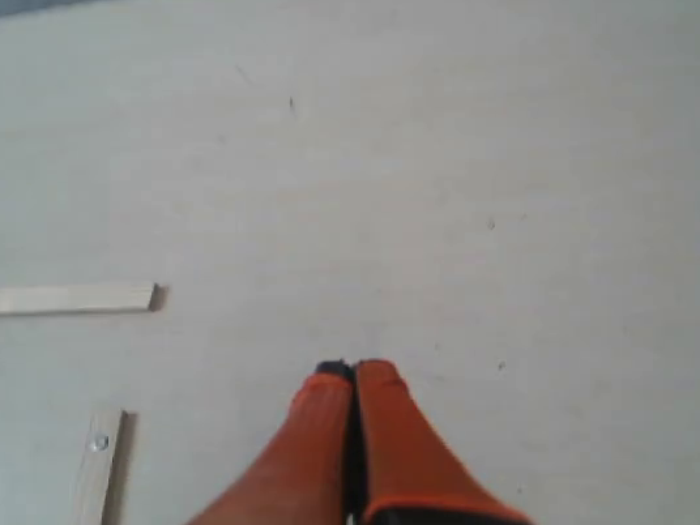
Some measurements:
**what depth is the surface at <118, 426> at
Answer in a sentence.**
The surface at <118, 426> is at a depth of 35.0 cm.

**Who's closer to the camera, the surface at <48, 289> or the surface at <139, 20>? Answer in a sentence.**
In this photo, of the surface at <48, 289> and the surface at <139, 20>, the one closer to the camera is the surface at <48, 289>.

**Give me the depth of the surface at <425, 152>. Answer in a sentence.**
The surface at <425, 152> has a depth from the camera of 41.6 cm.

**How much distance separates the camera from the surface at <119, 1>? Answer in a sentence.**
From where the picture was taken, the surface at <119, 1> is about 57.0 cm away.

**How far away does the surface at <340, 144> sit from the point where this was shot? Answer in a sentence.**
The camera is separated from the surface at <340, 144> by 43.3 cm.

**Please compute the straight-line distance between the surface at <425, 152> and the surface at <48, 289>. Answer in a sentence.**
The surface at <425, 152> and the surface at <48, 289> sit about 25.1 cm from each other.

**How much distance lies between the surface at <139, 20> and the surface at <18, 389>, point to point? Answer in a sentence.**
The vector from the surface at <139, 20> to the surface at <18, 389> has a length of 32.9 cm.

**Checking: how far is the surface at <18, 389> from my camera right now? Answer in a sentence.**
Measured from the camera, the surface at <18, 389> is 37.7 cm away.

